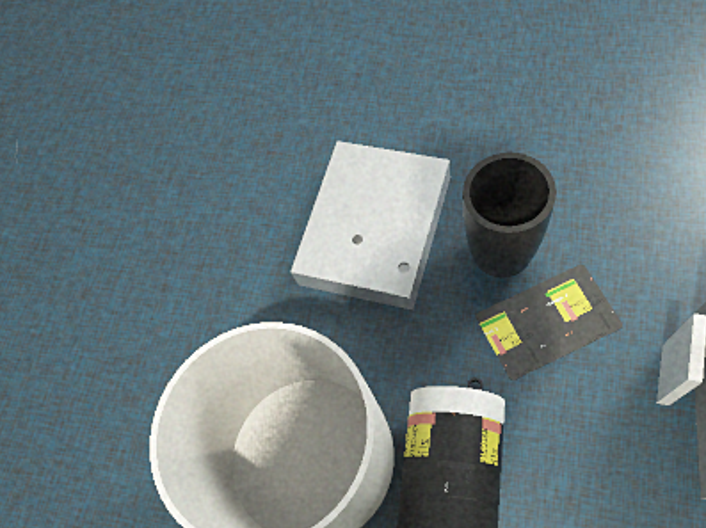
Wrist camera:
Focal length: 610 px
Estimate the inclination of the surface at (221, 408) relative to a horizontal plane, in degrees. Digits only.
89
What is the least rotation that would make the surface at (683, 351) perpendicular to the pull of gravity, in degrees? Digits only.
89
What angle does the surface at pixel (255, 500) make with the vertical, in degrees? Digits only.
89
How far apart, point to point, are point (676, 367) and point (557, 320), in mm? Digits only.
84
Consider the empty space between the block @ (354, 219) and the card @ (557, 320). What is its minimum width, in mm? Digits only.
45
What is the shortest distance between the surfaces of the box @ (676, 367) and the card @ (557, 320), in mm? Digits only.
28
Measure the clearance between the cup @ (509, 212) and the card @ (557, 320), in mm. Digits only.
13
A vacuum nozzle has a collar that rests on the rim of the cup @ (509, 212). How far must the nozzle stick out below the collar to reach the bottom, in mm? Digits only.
75
